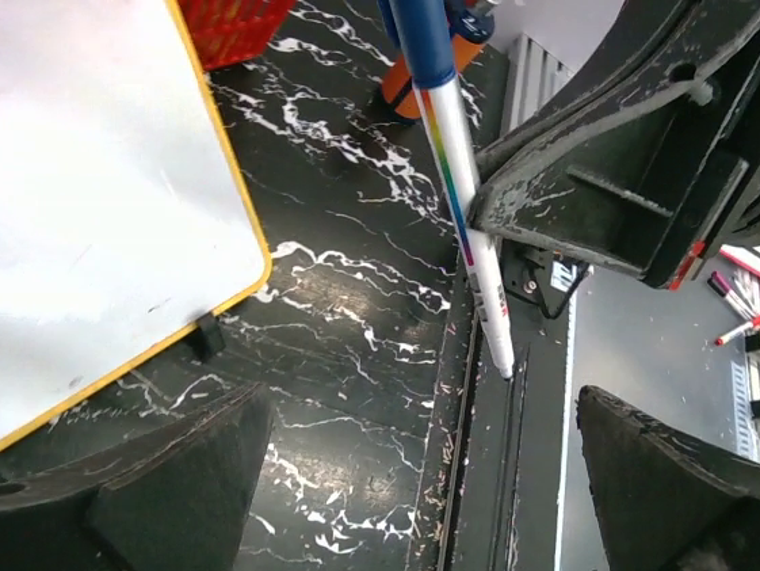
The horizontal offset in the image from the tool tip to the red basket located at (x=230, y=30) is 158 mm left.
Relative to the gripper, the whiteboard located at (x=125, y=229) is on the left.
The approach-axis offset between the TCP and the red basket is 370 mm.
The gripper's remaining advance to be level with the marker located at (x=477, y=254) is 37 mm.
